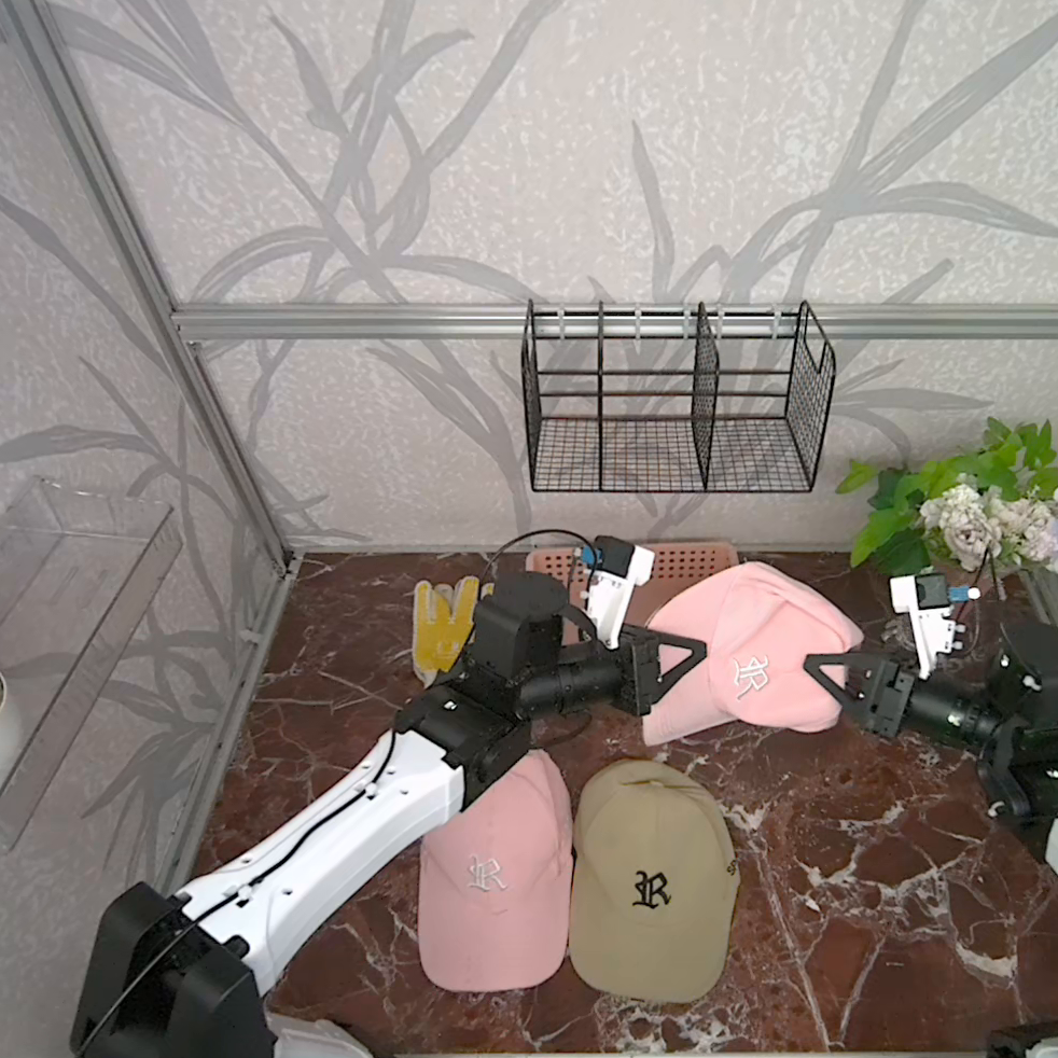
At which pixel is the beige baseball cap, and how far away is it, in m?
(655, 882), 0.831 m
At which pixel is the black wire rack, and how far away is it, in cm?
(613, 400), 105.8 cm
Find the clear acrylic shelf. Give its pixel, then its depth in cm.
(59, 594), 75.8 cm
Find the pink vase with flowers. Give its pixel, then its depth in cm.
(985, 518), 85.2 cm
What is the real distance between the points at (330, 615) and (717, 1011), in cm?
75.2
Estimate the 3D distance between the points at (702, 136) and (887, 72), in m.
0.19
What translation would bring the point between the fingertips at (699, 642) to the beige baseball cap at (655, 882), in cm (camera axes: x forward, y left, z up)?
9.9, 3.7, -25.5
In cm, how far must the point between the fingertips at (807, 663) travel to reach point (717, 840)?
23.8
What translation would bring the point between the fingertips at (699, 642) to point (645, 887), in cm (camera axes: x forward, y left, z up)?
9.5, 4.7, -25.8
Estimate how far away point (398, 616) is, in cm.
115.3
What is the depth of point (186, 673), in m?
1.03
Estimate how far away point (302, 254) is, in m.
0.92
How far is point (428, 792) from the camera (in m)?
0.53
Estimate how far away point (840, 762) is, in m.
1.00
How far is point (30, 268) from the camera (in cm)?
76.2
